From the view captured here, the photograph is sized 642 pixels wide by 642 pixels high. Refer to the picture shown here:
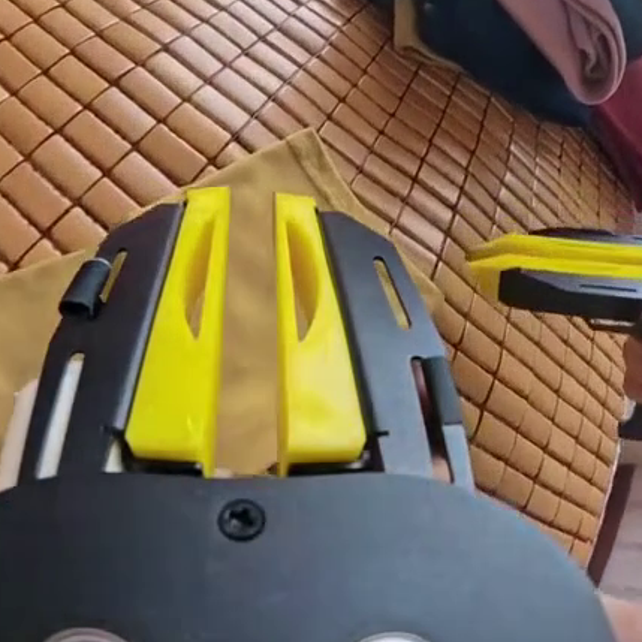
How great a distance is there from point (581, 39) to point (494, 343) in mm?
284

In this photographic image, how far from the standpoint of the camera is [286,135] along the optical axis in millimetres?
258

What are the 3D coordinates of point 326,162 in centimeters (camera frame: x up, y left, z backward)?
(10.4, -0.6, -26.9)

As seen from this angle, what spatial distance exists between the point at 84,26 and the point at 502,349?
377 millimetres

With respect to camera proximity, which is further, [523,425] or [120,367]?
[523,425]

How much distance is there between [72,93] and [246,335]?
17.6 cm

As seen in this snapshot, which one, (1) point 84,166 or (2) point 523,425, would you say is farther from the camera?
(2) point 523,425

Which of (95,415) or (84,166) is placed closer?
(95,415)

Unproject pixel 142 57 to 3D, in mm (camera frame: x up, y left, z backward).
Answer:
(166, 115, -219)

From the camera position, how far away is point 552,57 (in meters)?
0.309

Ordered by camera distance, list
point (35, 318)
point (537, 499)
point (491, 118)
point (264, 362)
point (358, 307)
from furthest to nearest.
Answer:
1. point (491, 118)
2. point (537, 499)
3. point (264, 362)
4. point (35, 318)
5. point (358, 307)

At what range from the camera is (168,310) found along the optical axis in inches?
3.27

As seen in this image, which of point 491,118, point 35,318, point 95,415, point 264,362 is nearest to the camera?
point 95,415

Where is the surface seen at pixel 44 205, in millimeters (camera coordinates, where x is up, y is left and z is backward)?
(52, 142, -181)

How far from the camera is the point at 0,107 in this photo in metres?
0.172

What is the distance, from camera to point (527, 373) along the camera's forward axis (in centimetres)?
31.5

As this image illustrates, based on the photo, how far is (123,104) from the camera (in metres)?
0.209

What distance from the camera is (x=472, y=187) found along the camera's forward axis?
332 millimetres

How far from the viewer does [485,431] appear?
11.15 inches

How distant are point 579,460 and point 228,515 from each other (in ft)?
1.219

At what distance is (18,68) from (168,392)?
245 millimetres

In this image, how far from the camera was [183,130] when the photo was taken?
22.5 centimetres

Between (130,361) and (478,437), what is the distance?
0.258 m
